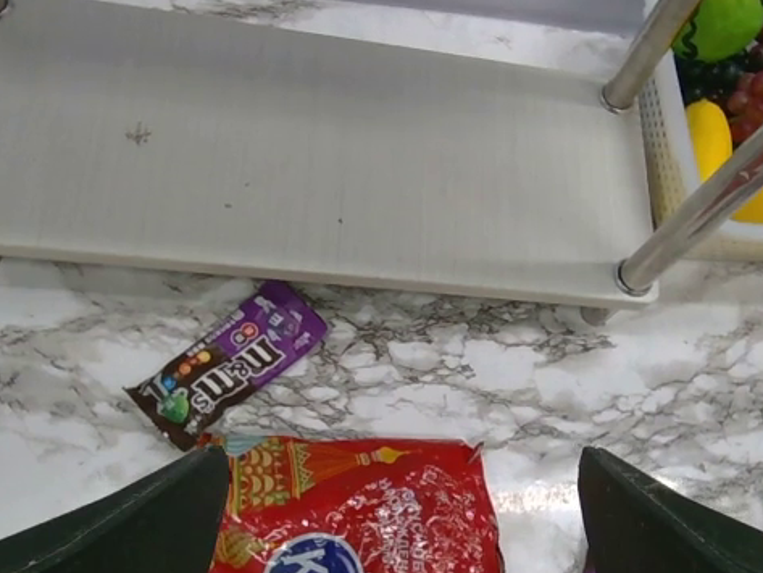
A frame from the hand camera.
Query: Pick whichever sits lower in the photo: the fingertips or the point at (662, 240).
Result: the fingertips
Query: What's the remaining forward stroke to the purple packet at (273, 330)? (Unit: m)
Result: approx. 0.240m
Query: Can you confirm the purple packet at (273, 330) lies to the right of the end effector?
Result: no
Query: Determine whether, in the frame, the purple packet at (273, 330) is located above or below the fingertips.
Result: above
